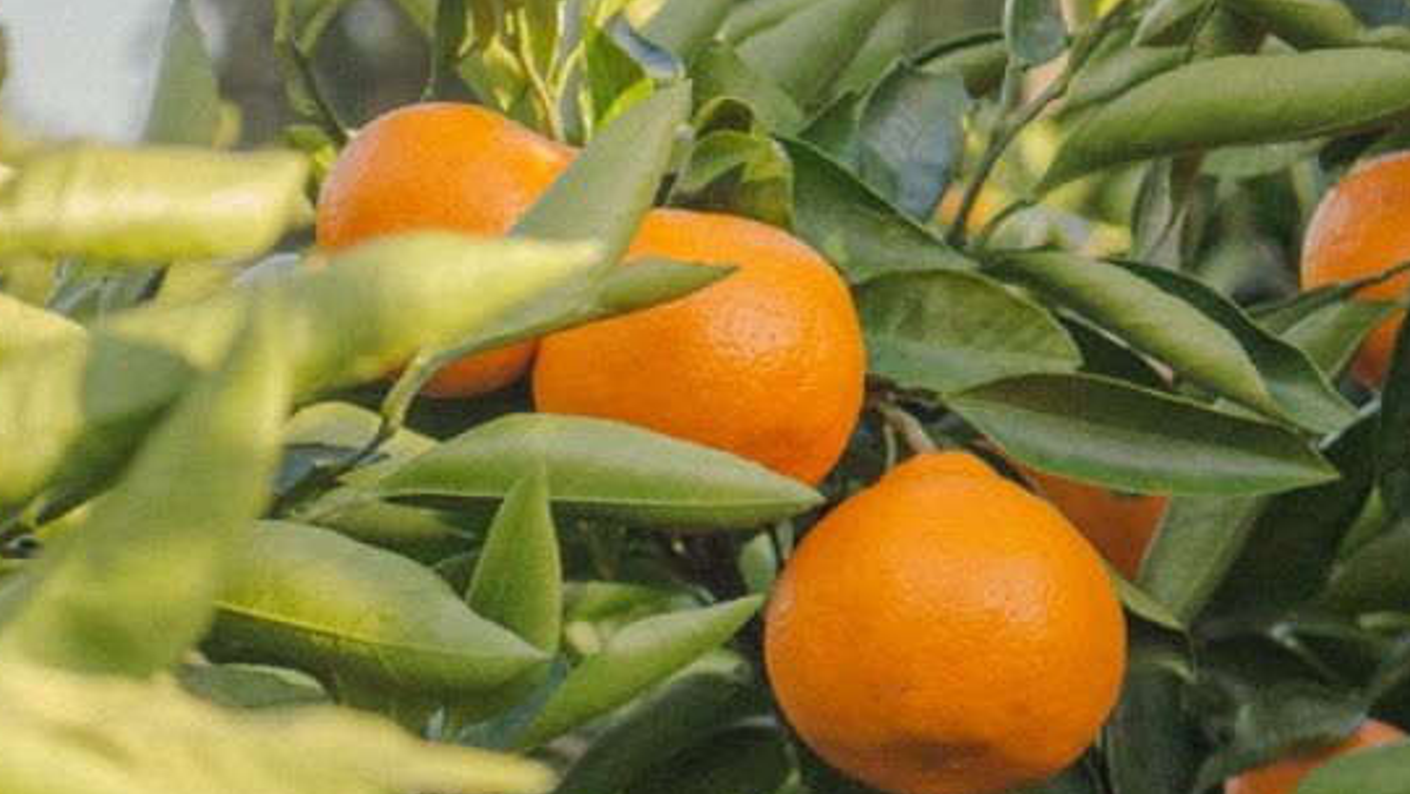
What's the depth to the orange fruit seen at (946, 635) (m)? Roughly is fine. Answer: Maybe 0.57 metres.
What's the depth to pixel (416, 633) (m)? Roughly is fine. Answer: Maybe 0.47 metres.
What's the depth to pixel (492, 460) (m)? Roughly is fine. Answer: Maybe 0.52 metres.
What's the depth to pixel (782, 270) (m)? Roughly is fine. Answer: Maybe 0.57 metres.
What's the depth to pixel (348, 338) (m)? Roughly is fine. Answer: Maybe 0.35 metres.
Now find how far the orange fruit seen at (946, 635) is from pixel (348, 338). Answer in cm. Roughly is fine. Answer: About 24 centimetres apart.
